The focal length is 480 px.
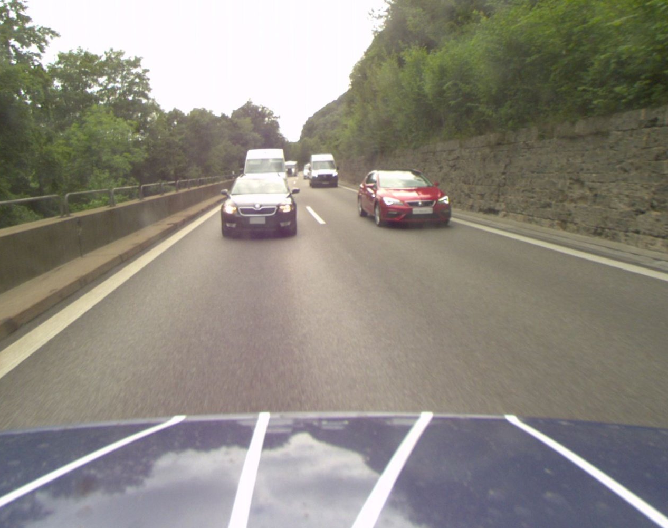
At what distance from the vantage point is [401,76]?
22.3 m

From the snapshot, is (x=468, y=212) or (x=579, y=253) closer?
(x=579, y=253)

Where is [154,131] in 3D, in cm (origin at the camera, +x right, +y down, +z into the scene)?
(-1664, -1208, 4113)

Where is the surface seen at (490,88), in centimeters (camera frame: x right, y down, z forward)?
(437, -499, 1371)

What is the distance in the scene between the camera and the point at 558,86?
34.7 feet

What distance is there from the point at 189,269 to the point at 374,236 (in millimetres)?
4978

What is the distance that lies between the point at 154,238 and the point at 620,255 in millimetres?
9041

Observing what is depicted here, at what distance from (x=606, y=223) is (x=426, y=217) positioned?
5.18 metres

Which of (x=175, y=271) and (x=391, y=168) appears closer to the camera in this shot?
(x=175, y=271)

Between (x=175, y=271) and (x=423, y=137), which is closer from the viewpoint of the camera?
(x=175, y=271)

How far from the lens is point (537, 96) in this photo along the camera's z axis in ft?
41.3

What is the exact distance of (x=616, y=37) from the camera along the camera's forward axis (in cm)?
1020

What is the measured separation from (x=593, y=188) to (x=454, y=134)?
8.72 meters

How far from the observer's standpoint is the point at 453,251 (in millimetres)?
9550

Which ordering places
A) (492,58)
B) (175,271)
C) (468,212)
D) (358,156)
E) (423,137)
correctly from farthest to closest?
1. (358,156)
2. (423,137)
3. (468,212)
4. (492,58)
5. (175,271)

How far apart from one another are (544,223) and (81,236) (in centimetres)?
969

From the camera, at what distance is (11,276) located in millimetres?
5689

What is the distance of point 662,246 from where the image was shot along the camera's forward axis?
27.2 feet

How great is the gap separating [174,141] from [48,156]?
14.7 meters

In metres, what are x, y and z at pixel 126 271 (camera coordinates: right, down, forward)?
(-3.59, 0.14, 7.98)

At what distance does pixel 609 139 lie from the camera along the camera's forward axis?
9639mm

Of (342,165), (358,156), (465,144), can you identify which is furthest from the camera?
(342,165)

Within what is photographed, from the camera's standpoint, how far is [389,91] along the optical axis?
21860 mm
